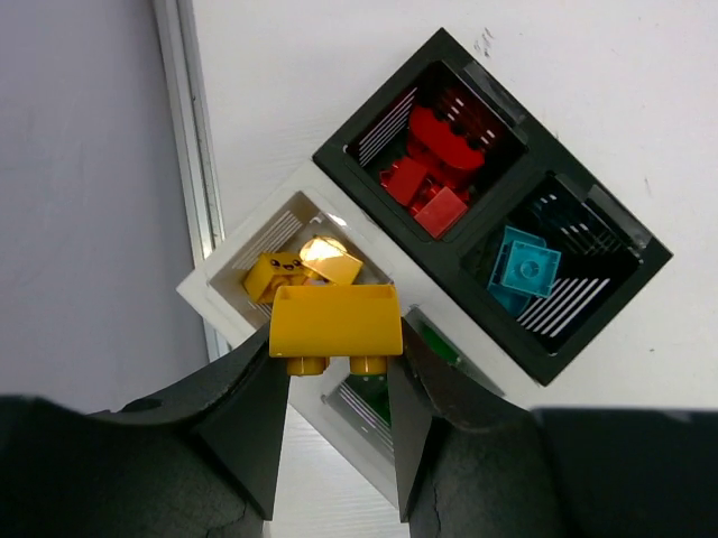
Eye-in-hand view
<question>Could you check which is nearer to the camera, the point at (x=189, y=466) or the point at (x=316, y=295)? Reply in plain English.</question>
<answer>Between the point at (x=189, y=466) and the point at (x=316, y=295), the lens is nearest to the point at (x=189, y=466).</answer>
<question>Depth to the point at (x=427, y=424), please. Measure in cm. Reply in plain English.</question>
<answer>The point at (x=427, y=424) is at a depth of 6.5 centimeters.</answer>
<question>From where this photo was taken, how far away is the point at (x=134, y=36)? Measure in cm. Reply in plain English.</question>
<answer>The point at (x=134, y=36) sits 36.7 centimeters from the camera.</answer>
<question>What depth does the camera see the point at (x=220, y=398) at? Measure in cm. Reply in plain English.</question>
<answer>The distance between the camera and the point at (x=220, y=398) comes out to 7.9 centimeters.</answer>
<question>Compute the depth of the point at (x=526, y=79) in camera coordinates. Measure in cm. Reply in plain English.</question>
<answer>The depth of the point at (x=526, y=79) is 37.9 centimeters.</answer>
